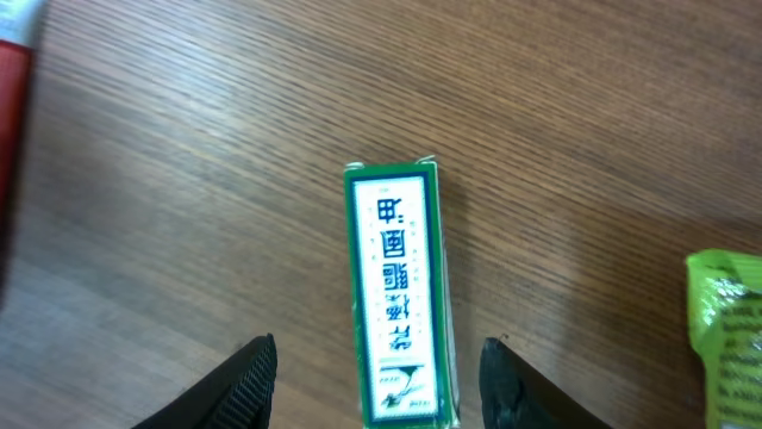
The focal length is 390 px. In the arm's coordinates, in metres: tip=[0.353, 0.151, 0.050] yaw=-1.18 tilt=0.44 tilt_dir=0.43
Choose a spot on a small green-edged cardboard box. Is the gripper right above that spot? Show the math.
Small green-edged cardboard box: at (399, 297)
Spot straight below the gripper: (379, 319)
Error right in the image ≈ 0.006 m
Error up in the image ≈ 0.007 m
Image right, in the arm's axes = (cos(yaw), sin(yaw)) = (cos(-1.18), sin(-1.18)) = (0.381, -0.925)
Image up, in the arm's axes = (-sin(yaw), cos(yaw)) = (0.925, 0.381)
Move = error right * image right + error up * image up = 0.006 * (0.381, -0.925) + 0.007 * (0.925, 0.381) = (0.009, -0.003) m
New position = tip + move = (0.353, 0.151) + (0.009, -0.003) = (0.362, 0.148) m
Distance to move = sqrt(0.009^2 + (-0.003)^2) = 0.009 m
Lined up (within 0.02 m)? 0.009 < 0.02, so yes
